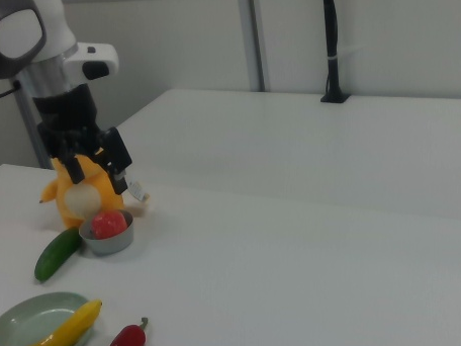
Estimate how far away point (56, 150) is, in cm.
93.0
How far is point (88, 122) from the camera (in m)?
0.839
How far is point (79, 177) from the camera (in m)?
0.949
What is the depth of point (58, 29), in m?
0.765
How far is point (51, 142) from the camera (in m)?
0.911
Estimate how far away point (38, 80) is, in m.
0.779
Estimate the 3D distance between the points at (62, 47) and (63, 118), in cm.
9.5
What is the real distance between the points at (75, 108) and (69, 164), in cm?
13.3
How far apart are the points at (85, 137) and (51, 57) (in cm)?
12.1
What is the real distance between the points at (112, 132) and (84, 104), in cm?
5.1
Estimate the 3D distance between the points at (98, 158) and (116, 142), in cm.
4.0
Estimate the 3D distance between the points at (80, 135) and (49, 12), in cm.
17.2
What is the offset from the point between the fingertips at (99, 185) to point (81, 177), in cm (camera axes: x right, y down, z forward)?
-3.4, -1.4, 2.3
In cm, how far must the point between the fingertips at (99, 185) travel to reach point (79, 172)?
4.5
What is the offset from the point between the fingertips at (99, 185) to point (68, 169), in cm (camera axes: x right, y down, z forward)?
-4.7, -2.4, 0.0
